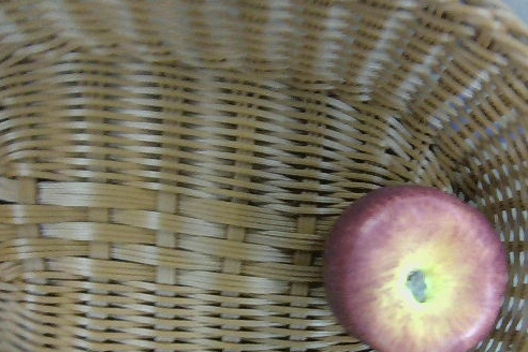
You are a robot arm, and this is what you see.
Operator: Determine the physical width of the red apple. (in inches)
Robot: 3.1 inches
